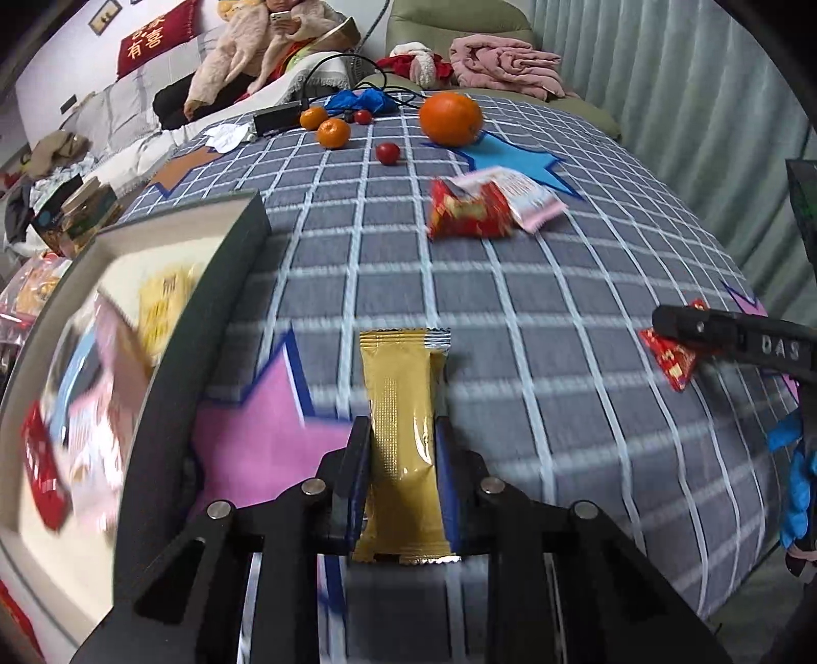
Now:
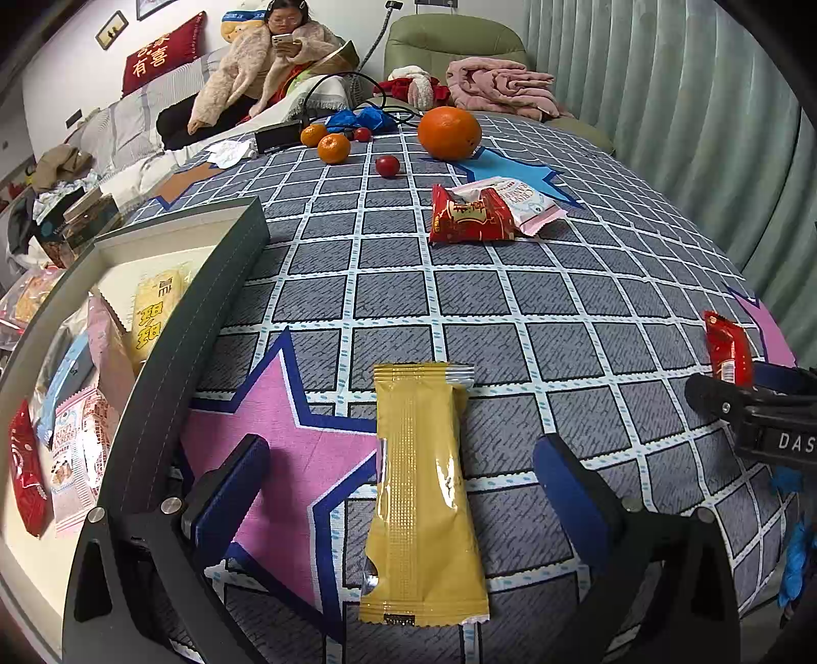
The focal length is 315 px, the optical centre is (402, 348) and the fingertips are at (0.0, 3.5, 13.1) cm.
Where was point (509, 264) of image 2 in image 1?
[505, 262]
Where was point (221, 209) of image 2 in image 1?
[221, 203]
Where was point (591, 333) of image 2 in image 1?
[582, 336]
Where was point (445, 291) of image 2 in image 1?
[441, 289]
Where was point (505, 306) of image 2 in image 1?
[499, 306]
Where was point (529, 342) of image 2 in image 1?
[521, 342]
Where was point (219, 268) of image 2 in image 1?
[223, 268]
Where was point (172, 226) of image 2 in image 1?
[173, 220]
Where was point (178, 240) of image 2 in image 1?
[180, 234]
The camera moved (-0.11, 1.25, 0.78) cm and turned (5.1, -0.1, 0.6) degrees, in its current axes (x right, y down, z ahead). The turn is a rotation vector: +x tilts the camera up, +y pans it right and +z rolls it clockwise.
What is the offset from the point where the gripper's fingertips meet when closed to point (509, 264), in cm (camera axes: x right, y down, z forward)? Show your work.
In image 1: (505, 262)
Lens distortion: small
Corrected for the turn = (505, 262) rotated by (-5.1, 0.1, -0.6) degrees = (503, 290)
Shift in y = 290 - 264 = 26 px
Pixels from centre = 290 - 348 = -58 px
Depth = (focal length * move down - pixels from centre * move ahead) / shift = (315 * 1.25 - (-58) * 0.78) / 26 = (393.75 - (-45.24)) / 26 = 438.99 / 26 = 16.9 cm
Right of the camera ≈ 6.2 cm
Down from the camera ≈ -4.8 cm
Offset = (right, down, depth) - fingertips = (6.2, -4.8, 16.9) - (0.0, 3.5, 13.1) = (6.2, -8.3, 3.8) cm
Would closing now pinch that exact spot? no
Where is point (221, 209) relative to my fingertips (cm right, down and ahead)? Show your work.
In image 1: (221, 203)
Lens distortion: too large to triangulate
Depth by eye ≈ 18.0 cm
Right of the camera ≈ -12.8 cm
Down from the camera ≈ -9.8 cm
Offset = (right, down, depth) - fingertips = (-12.8, -9.8, 18.0) - (0.0, 3.5, 13.1) = (-12.8, -13.3, 4.9) cm
Would closing now pinch that exact spot? no
